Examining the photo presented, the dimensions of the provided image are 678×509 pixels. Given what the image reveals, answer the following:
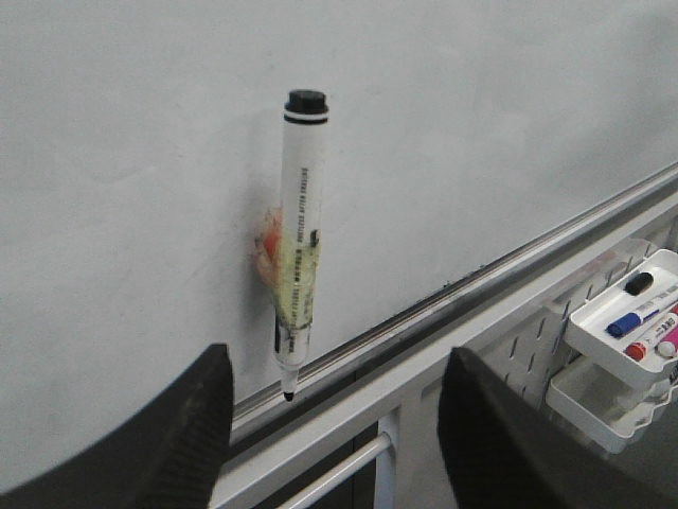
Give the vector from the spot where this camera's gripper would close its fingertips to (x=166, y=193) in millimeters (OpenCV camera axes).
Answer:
(-59, -47, 64)

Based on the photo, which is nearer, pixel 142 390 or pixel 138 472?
pixel 138 472

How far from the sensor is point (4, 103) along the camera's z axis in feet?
0.464

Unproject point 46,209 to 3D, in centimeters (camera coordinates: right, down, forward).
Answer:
(-8.8, -0.7, 15.8)

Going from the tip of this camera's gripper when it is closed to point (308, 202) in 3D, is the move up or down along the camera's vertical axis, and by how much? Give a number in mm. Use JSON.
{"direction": "up", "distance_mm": 44}

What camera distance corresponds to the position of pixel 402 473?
15.39 inches

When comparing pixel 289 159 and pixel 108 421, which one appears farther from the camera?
pixel 108 421

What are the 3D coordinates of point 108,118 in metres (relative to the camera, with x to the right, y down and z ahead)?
(-0.070, -0.035, 0.159)

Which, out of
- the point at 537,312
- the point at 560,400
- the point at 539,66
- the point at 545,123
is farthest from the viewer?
the point at 560,400

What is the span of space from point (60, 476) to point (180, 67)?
13.2 centimetres

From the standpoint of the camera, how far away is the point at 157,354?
0.204 meters

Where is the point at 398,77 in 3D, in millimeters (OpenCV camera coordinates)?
(26, -68, 228)

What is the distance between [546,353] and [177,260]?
0.412m

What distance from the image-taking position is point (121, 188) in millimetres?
169

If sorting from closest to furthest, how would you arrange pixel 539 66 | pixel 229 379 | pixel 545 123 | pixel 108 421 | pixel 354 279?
pixel 229 379 → pixel 108 421 → pixel 354 279 → pixel 539 66 → pixel 545 123

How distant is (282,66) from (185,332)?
0.110 m

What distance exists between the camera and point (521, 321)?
43.3 centimetres

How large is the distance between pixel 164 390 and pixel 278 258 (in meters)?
0.112

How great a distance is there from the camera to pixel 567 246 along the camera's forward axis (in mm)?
420

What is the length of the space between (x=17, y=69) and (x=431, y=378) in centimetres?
29.8

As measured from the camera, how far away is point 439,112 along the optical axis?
25.4 cm

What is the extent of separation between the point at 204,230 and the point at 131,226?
2.8 centimetres

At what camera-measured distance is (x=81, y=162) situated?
0.522ft

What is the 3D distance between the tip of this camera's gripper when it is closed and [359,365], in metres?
0.187

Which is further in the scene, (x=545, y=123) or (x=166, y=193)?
(x=545, y=123)

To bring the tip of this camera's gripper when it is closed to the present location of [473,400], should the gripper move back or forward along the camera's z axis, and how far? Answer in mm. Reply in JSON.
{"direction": "back", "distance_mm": 24}

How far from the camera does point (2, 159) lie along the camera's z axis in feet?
0.479
